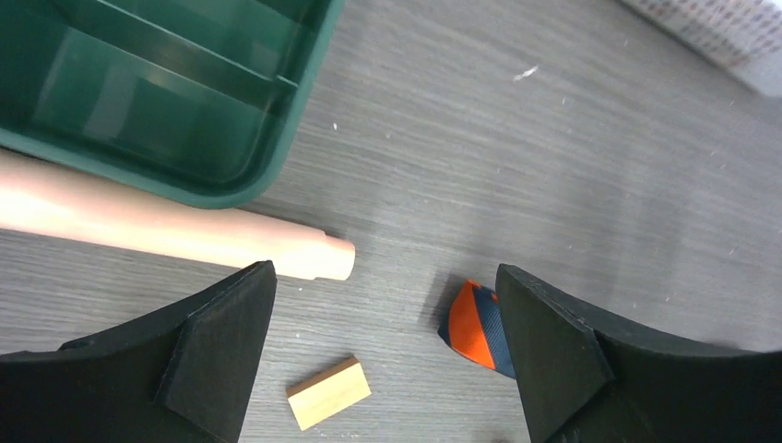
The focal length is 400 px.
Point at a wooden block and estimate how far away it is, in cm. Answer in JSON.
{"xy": [321, 396], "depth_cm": 25.4}
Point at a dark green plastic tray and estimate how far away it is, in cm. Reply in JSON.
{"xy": [156, 88], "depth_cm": 22.2}
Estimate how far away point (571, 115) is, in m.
0.33
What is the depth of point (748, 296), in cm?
43.0
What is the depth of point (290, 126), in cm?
16.8
